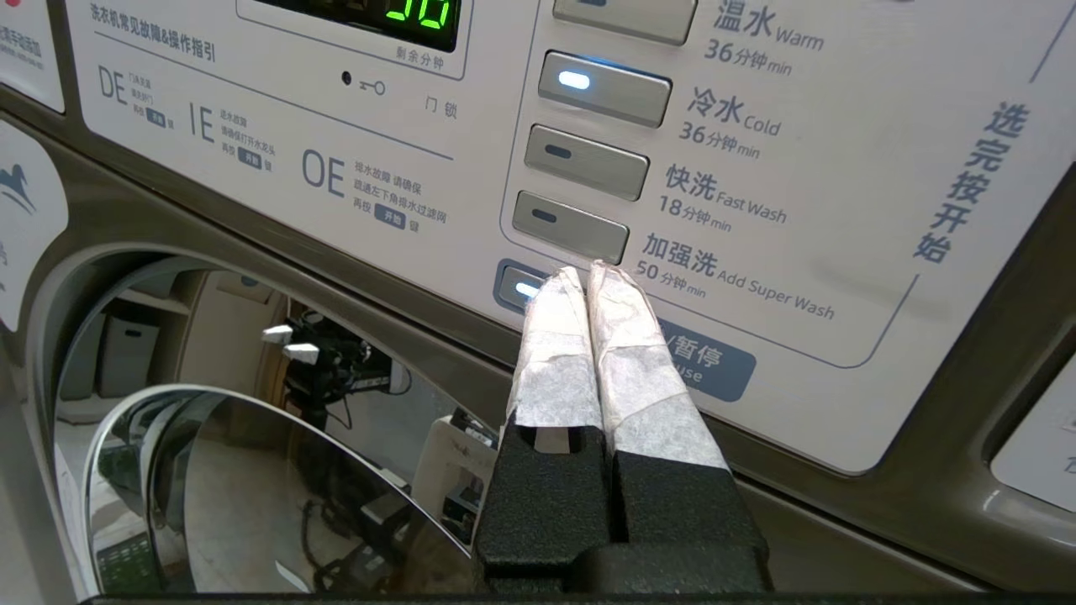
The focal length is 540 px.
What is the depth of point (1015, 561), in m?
0.110
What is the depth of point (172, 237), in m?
0.211
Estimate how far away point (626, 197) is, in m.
0.123
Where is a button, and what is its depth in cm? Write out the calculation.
Location: (622, 93)
Edge pixels: (541, 73), (666, 105)
Apparent span = √((666 − 541)² + (105 − 73)²) = 129 px
Physical span ≈ 2.9 cm
Depth = focal length × physical span ÷ apparent span = 540 × 2.9 ÷ 129 = 12.1 cm
